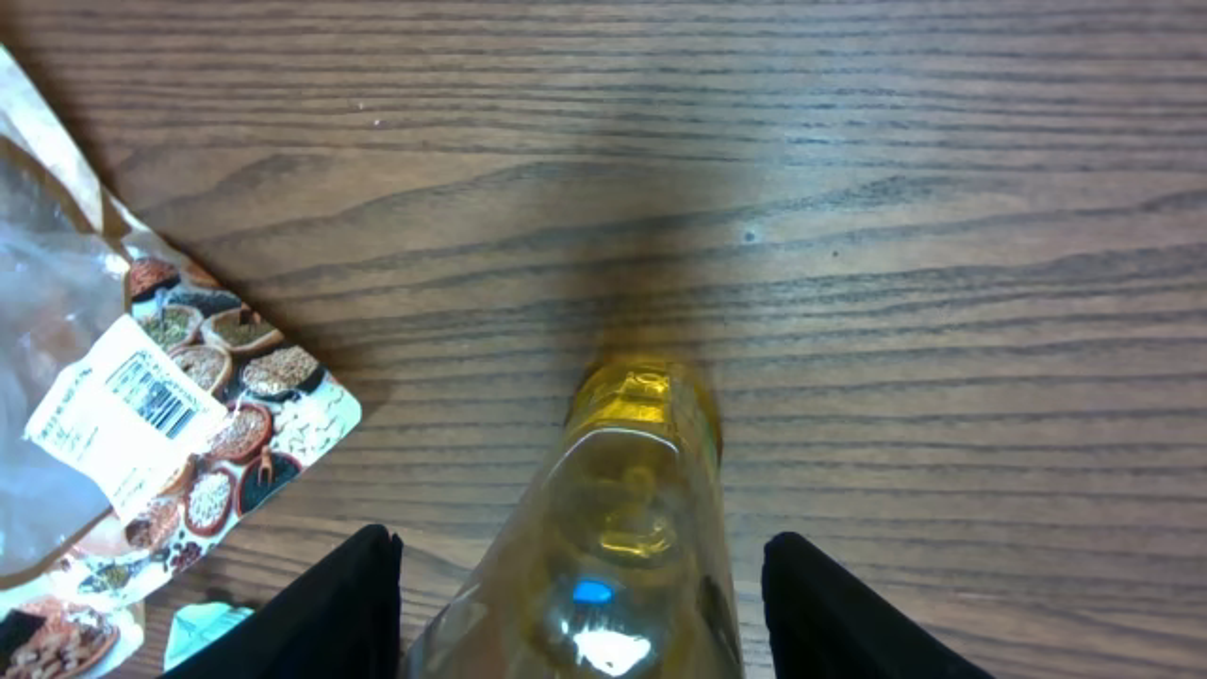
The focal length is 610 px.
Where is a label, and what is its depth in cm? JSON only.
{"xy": [123, 417], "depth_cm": 16.7}
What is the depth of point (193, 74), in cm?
18.7
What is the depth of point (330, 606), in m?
0.070
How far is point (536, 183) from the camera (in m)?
0.177
